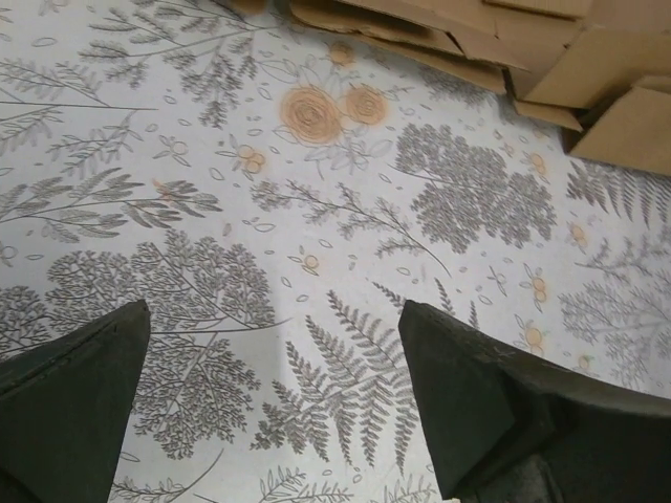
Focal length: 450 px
How far back from the lens is the cardboard sheets at column 631, row 72?
(A) 0.299 metres (B) 0.427 metres
=> A
The gripper must shift which way to line up with the cardboard sheets at column 631, row 72, left or right?
(A) left (B) right
=> B
